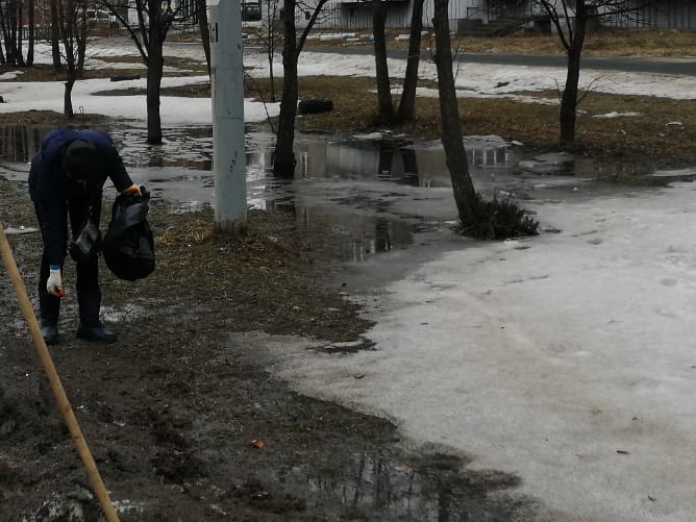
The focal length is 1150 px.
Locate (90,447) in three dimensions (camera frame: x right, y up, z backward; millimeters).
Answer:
(-1090, -786, -4851)

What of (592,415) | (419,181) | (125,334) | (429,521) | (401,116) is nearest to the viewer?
(429,521)

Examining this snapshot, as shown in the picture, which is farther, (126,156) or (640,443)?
(126,156)

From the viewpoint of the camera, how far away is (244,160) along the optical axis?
9.37 meters

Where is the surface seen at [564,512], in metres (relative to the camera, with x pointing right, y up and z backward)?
(0.79, -0.92, -4.60)

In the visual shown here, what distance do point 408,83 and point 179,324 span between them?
12.2 metres

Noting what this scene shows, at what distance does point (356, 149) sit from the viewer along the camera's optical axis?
15.9 metres

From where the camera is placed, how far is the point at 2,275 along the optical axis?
28.4ft

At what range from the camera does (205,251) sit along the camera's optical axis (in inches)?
356

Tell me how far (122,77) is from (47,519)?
1082 inches

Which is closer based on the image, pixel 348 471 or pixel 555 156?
pixel 348 471

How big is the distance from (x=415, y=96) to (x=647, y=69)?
801 centimetres

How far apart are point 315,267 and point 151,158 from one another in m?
6.45

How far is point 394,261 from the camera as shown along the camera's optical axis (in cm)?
908

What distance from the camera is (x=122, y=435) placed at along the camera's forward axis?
5163 mm

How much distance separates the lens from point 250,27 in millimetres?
48132

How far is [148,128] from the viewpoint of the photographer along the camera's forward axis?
1684 cm

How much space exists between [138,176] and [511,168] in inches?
172

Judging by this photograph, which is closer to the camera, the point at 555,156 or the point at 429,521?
the point at 429,521

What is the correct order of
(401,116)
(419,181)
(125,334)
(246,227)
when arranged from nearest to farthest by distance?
(125,334)
(246,227)
(419,181)
(401,116)

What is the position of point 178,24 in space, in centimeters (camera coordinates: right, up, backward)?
(-290, 406, -1928)

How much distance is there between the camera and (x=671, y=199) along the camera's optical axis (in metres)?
11.3

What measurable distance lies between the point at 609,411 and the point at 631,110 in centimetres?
1407
